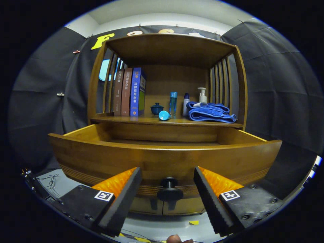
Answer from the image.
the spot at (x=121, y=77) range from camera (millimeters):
470
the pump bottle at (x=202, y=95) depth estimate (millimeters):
559
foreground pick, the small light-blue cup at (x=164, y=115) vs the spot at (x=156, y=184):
spot at (x=156, y=184)
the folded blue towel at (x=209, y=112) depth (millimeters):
358
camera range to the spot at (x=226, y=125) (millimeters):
311
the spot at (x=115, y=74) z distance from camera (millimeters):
468
